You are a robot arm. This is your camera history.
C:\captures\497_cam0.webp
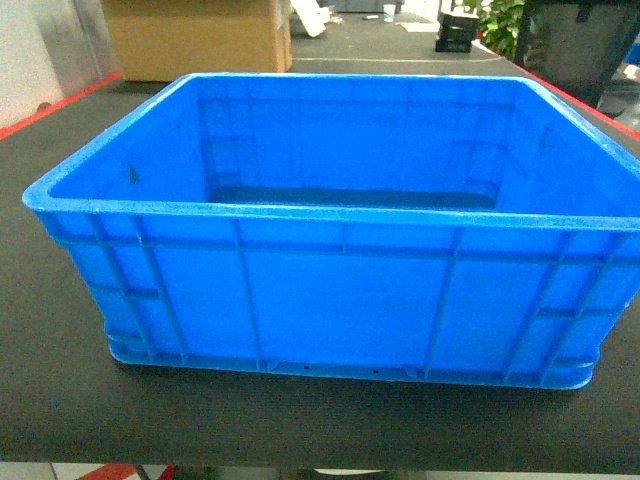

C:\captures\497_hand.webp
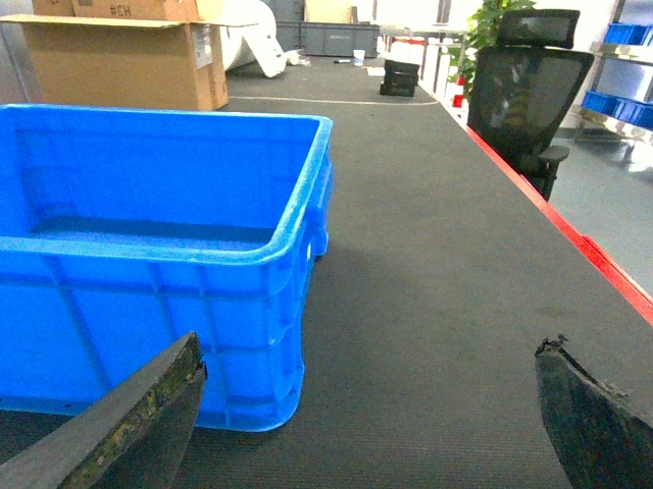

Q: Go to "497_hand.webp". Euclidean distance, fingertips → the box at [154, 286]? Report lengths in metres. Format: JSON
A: {"answer_m": 0.18}
